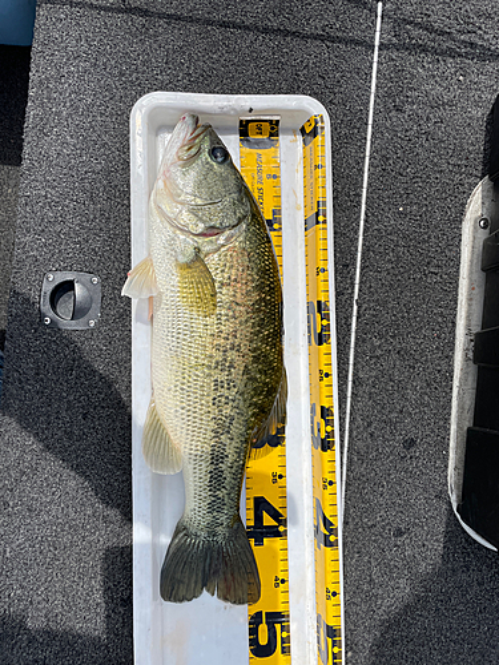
distance from the deck drain fitting at pixel [71, 301] to the fish at pixel [210, 357] is roughly 23 centimeters
Looking at the fish and the deck drain fitting, the camera sits closer to the fish.
The nearer to the camera, of pixel [383, 462] and pixel [234, 337], is pixel [234, 337].
A straight line from pixel [135, 15] to pixel [64, 478] would be 55 centimeters long.
Pixel [64, 478] lies at roughly 60 centimeters from the camera.
